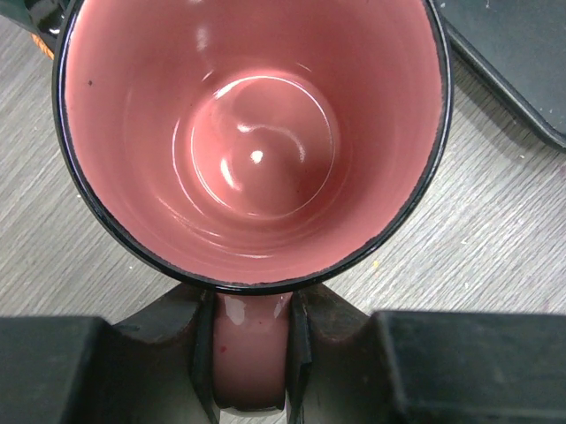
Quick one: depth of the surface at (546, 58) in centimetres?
21.7 centimetres
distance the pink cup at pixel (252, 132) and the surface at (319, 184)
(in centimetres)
2.8 centimetres
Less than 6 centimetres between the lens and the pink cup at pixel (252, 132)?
no
